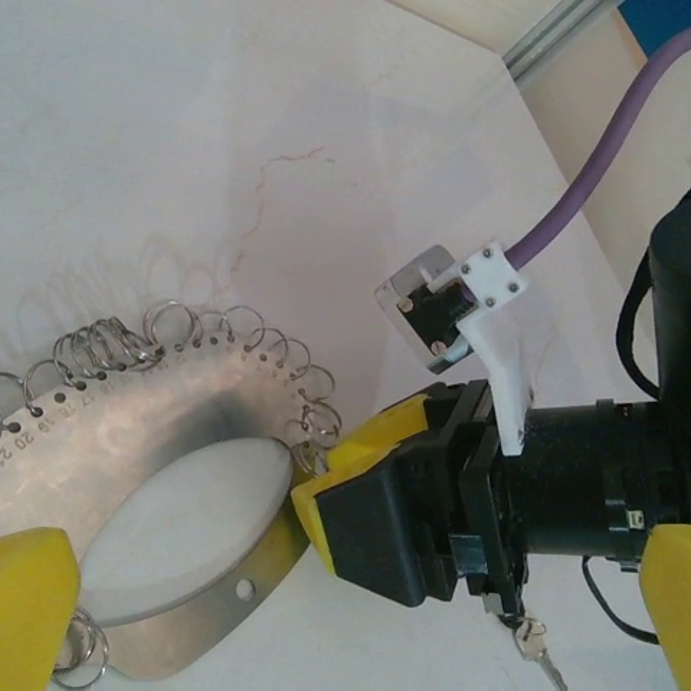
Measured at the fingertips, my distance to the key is 29 centimeters.
